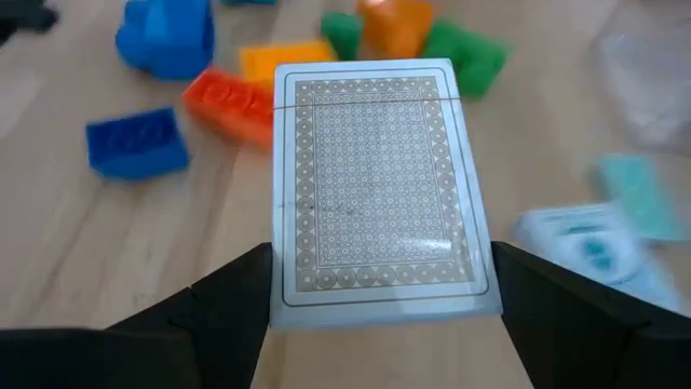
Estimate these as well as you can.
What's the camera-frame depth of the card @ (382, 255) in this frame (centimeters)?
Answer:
~9.9 cm.
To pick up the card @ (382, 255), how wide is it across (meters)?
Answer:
~0.063 m.
